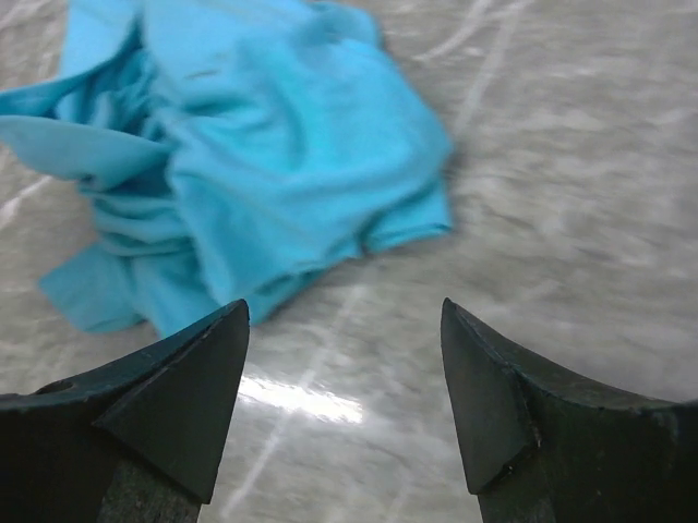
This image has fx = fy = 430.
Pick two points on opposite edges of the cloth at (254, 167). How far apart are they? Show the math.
Actual span ≈ 20.9 cm
Endpoints: (33, 167), (441, 167)
Span in pixels = 441 - 33 = 408 px
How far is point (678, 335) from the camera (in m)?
0.199
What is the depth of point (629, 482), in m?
0.050
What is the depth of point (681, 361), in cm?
19.8
